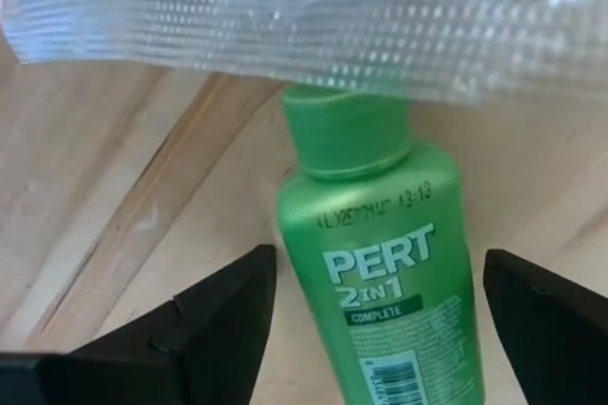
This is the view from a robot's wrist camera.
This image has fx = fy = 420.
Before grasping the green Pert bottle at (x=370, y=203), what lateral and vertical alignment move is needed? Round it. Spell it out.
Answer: Zero centimetres to the left; three centimetres up.
